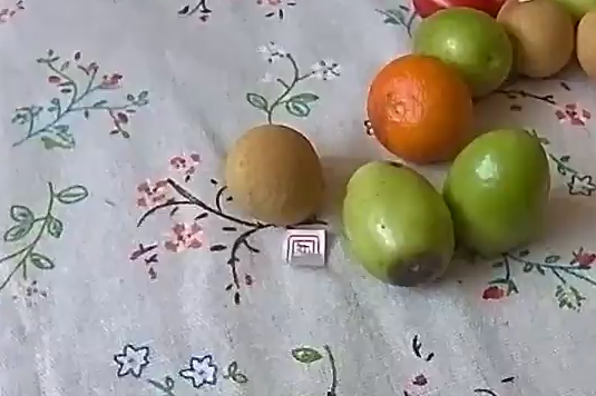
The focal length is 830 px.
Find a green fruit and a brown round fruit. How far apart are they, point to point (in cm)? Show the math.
Green fruit: pixel (394, 217), depth ≈ 20.9 cm
Brown round fruit: pixel (271, 167), depth ≈ 22.5 cm
Offset in the image plane ≈ 3.4 cm
Depth offset = 22.5 - 20.9 = 1.6 cm
Total distance = √(offset in the image plane² + depth offset²) = √(3.4² + 1.6²) = 3.8 cm
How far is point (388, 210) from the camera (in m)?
0.210
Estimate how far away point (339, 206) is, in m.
0.240
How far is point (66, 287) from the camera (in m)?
0.234
